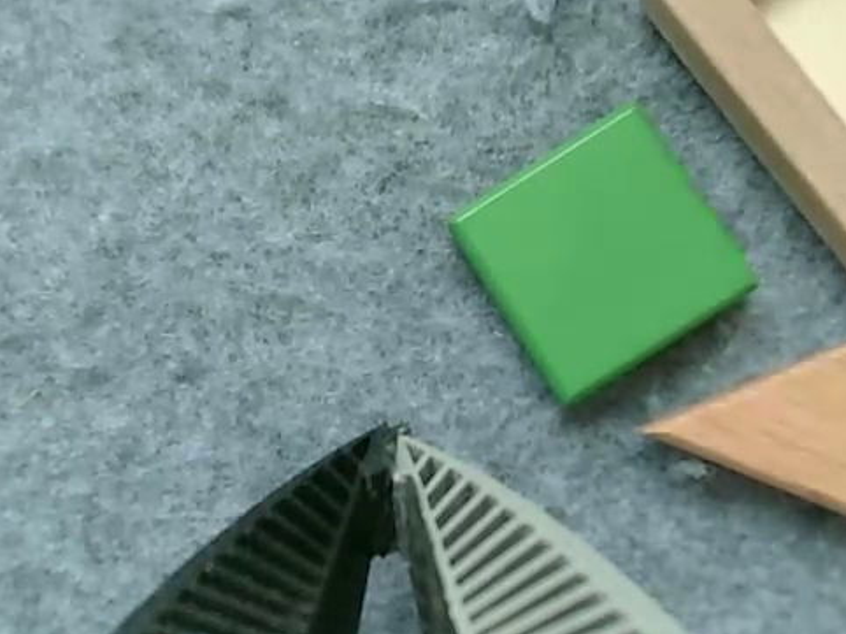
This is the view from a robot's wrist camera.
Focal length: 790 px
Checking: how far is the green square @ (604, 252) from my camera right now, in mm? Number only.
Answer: 122
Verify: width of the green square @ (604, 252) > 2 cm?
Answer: Yes.
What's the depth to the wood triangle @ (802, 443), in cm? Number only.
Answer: 11.7
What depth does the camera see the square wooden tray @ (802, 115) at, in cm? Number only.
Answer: 12.1
